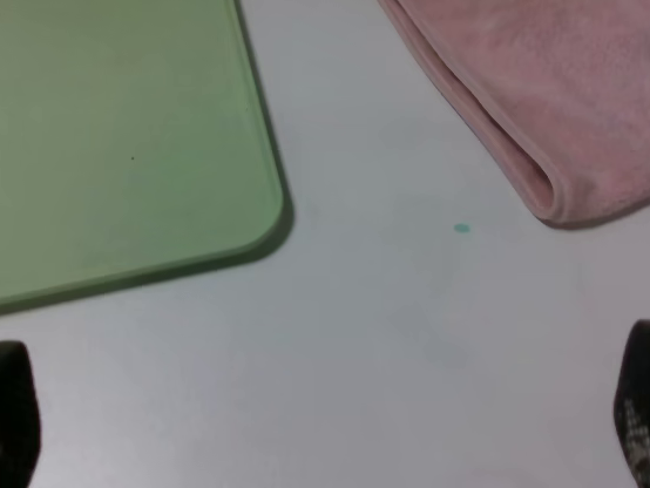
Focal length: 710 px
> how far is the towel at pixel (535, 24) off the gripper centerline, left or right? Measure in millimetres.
155 to the right
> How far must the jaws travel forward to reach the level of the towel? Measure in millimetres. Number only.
381
